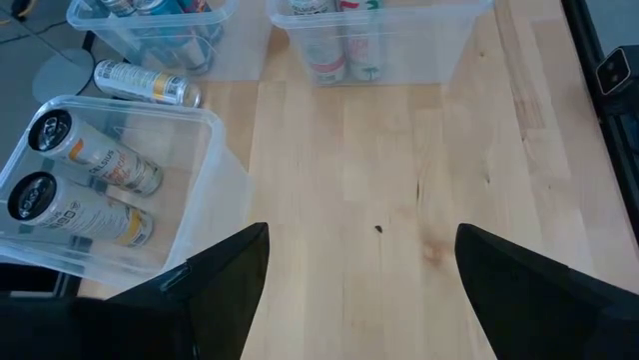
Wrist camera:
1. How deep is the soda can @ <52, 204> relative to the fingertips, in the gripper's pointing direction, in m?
0.199 meters
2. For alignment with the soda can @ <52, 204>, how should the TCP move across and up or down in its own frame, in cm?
28.4 centimeters left, then 7.5 centimeters down
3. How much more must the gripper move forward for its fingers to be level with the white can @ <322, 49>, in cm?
35.4 centimeters
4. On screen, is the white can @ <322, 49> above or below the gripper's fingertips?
Above
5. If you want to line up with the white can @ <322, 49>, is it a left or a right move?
Left
